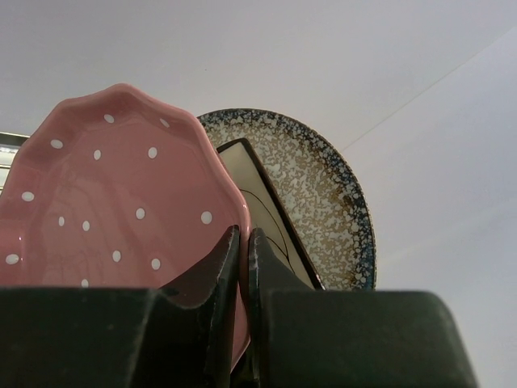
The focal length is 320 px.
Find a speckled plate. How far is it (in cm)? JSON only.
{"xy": [318, 189], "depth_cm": 27.5}
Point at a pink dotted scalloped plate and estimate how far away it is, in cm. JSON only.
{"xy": [119, 196], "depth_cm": 18.6}
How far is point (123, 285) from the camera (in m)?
0.18
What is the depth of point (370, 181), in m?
0.65
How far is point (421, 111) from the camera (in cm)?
60.0
